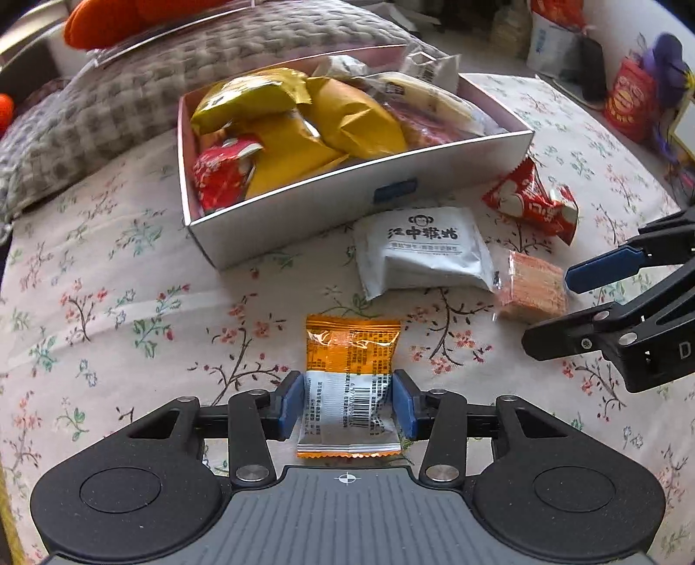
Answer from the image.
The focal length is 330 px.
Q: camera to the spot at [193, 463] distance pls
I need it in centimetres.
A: 5.9 cm.
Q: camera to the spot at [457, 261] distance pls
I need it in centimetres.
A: 17.6 cm.
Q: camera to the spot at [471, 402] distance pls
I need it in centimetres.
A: 15.9 cm.
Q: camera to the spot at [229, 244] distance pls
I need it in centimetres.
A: 18.1 cm.
